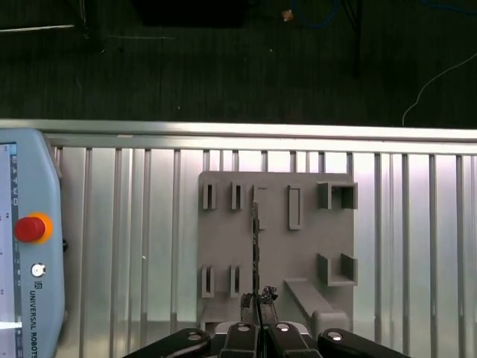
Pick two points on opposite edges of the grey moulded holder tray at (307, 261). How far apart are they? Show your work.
Actual size ≈ 20.6 cm
Edges: (198, 251), (352, 254)
Apparent size = √((352 − 198)² + (254 − 251)²) = 154 px
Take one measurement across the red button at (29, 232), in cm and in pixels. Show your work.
Actual size ≈ 2.8 cm
Edges: (29, 217), (29, 242)
Apparent size = 242 − 217 = 25 px
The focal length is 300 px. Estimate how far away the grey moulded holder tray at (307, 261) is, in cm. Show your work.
Distance = focal length × actual size ÷ apparent size = 300 × 20.6 ÷ 154 = 40.1 cm
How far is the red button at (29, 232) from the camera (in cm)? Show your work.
Distance = focal length × actual size ÷ apparent size = 300 × 2.8 ÷ 25 = 33.6 cm
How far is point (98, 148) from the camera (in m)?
0.397
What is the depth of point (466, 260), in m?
0.411
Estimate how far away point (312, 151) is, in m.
0.410
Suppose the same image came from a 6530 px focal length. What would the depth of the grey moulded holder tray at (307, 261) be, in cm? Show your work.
Distance = focal length × actual size ÷ apparent size = 6530 × 20.6 ÷ 154 = 873.5 cm
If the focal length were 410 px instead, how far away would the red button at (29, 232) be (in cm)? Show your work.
Distance = focal length × actual size ÷ apparent size = 410 × 2.8 ÷ 25 = 45.9 cm
